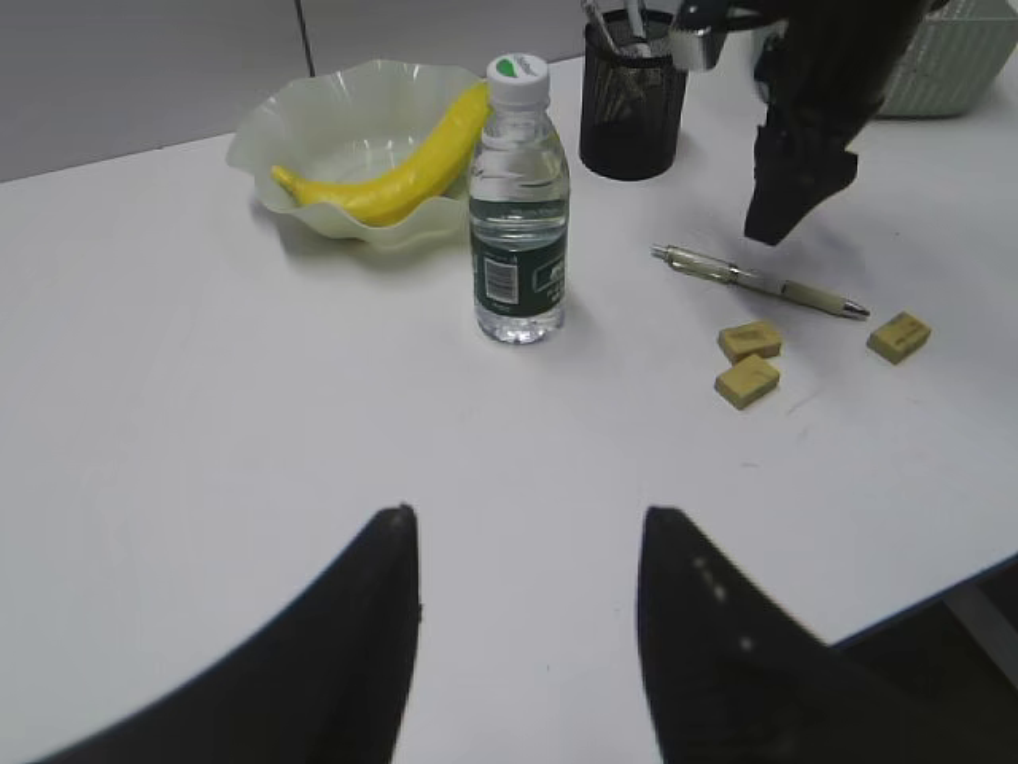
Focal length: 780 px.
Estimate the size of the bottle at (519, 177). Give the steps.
Real size ≈ 17.0 cm
Edge pixels: (519, 54), (519, 343)
Apparent size = 343 - 54 = 289 px
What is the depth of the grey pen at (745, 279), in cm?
50.5
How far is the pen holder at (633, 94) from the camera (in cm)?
57.7
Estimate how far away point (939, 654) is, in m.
1.075
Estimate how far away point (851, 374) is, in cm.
47.2
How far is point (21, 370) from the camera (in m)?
0.483
